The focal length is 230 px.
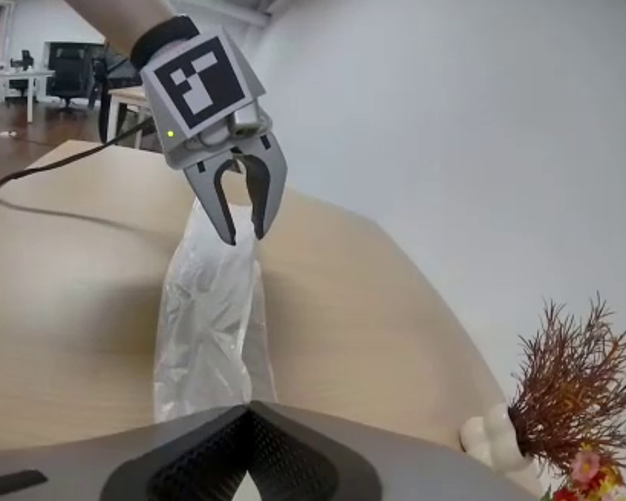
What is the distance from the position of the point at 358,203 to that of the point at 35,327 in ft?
3.573

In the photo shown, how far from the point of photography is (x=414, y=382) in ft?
1.017

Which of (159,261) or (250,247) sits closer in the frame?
(159,261)

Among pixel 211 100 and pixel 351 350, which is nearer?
pixel 211 100

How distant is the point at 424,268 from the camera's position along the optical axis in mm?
757

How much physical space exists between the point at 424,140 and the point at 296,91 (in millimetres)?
1423

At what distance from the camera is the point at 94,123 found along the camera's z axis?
7.874ft

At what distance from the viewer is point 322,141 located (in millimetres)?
1384

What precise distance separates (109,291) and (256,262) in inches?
7.86

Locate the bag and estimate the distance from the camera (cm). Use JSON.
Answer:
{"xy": [210, 317], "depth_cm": 21.1}

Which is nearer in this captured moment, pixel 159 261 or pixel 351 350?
pixel 159 261

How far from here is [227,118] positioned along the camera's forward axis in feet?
0.573

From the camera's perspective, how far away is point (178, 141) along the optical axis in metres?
0.154

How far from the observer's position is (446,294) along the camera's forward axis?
67.8 cm

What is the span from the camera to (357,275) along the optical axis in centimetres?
47.3

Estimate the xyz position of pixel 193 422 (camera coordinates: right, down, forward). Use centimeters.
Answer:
(-4.6, 7.1, 7.1)

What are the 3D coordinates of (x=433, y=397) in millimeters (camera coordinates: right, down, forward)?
(196, 211, 308)

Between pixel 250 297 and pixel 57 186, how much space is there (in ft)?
1.200
